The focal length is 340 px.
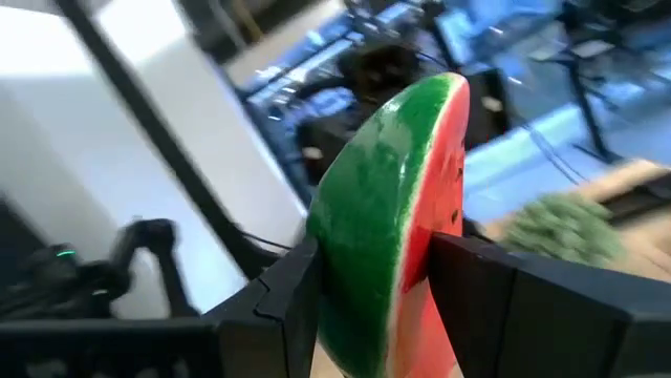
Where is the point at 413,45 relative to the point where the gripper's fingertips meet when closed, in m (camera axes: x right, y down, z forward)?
(0.058, -0.156, 0.214)

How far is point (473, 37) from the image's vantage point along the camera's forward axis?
321.5cm

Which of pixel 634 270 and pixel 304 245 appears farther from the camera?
pixel 634 270

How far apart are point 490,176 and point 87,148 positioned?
3.330 m

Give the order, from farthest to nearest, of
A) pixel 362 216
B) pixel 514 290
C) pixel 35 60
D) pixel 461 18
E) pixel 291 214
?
pixel 291 214 → pixel 461 18 → pixel 35 60 → pixel 362 216 → pixel 514 290

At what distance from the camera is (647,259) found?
46.3 cm

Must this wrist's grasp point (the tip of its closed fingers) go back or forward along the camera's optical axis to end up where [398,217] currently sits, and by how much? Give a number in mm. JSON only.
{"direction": "back", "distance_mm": 25}

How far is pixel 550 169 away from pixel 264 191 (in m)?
2.655

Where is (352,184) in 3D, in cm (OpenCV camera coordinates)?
(0.3, -0.1, 9.6)

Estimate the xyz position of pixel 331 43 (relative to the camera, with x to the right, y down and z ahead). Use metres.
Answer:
(-0.097, -1.457, 3.375)

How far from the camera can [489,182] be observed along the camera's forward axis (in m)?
2.875

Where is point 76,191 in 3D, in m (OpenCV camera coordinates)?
(-1.979, 0.016, 2.493)

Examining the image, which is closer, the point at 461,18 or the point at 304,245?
the point at 304,245

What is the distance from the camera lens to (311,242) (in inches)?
3.81

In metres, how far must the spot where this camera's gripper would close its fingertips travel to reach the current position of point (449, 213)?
0.030

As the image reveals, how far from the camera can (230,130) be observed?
11.561 ft

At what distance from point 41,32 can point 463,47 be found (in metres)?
3.612

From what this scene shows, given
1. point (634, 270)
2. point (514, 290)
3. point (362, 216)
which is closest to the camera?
point (514, 290)

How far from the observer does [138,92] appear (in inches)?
22.55

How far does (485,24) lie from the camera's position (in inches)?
124.59

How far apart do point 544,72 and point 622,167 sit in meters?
2.998

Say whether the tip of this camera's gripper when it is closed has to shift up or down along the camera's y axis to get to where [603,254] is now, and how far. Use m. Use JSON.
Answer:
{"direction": "down", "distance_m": 0.061}

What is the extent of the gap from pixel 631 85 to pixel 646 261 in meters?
3.372

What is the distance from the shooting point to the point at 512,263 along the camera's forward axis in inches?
2.60

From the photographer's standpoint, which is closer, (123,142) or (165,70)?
(123,142)

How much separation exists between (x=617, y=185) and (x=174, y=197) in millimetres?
3285

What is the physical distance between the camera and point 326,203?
0.332 feet
